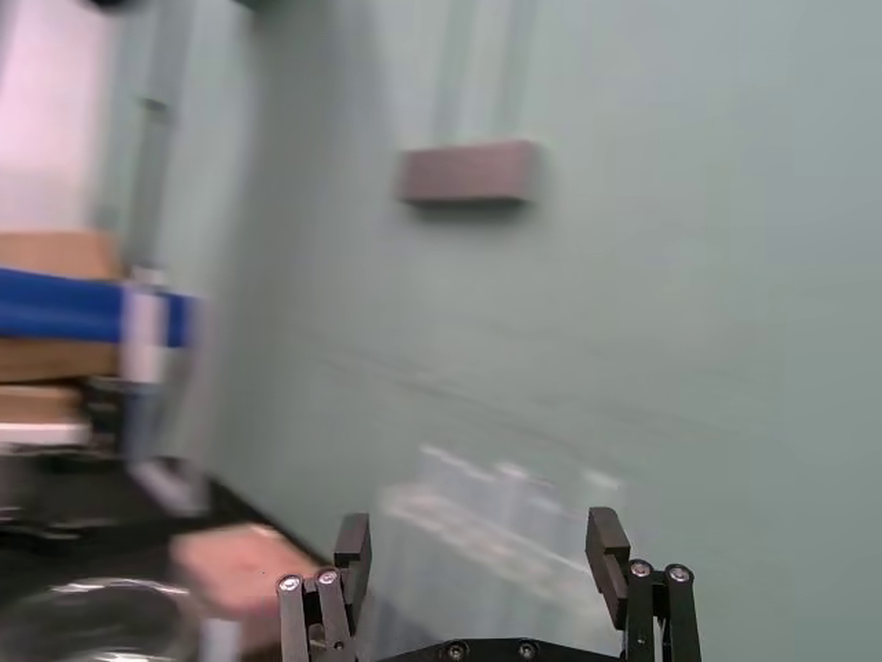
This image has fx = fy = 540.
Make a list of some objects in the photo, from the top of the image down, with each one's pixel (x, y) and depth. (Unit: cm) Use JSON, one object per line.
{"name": "cardboard box", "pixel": [75, 254], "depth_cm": 159.2}
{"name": "blue roll", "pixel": [32, 305], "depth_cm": 56.1}
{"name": "cardboard box", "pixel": [18, 404], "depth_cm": 151.5}
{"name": "pink sponge block", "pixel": [234, 573], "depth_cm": 46.5}
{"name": "clear glass bowl", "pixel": [108, 619], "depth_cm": 31.0}

